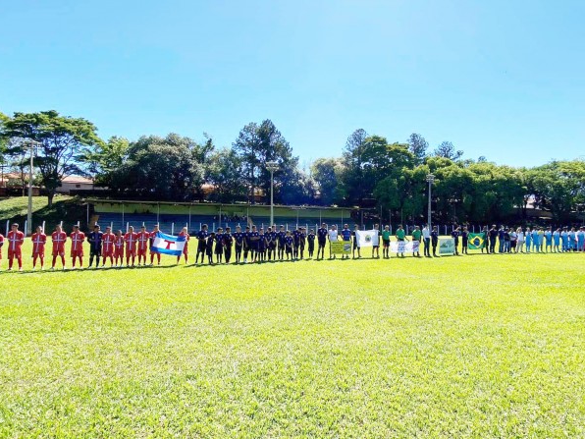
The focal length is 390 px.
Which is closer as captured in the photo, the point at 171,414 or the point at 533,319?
the point at 171,414

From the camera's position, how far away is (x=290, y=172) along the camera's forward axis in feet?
184

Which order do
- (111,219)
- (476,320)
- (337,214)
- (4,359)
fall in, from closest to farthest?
1. (4,359)
2. (476,320)
3. (111,219)
4. (337,214)

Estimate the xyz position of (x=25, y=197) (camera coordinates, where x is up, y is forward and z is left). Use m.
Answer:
(2.58, 46.96, 31.88)

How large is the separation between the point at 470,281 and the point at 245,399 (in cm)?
988

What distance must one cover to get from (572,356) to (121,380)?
6207 millimetres

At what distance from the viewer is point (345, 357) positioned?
5.44 m

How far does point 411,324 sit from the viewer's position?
23.3 feet

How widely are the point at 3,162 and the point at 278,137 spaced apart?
32.6m

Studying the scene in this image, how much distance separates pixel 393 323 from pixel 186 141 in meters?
49.4

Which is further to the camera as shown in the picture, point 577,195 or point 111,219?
point 577,195

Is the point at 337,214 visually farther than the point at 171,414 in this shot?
Yes

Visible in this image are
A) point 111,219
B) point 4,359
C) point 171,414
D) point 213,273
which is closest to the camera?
point 171,414

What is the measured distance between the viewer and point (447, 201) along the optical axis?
51.8 metres

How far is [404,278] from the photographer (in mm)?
12641

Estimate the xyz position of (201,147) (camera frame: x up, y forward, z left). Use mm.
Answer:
(10034, 54540, 12677)

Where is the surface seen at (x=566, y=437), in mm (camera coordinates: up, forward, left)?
(-2064, 3618, -2600)

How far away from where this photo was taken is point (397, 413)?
13.0ft

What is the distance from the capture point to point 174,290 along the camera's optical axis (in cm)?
1012

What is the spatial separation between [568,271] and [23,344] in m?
17.2

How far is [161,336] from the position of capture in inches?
248

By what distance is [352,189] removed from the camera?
2173 inches

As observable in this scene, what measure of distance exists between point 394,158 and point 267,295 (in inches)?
1853
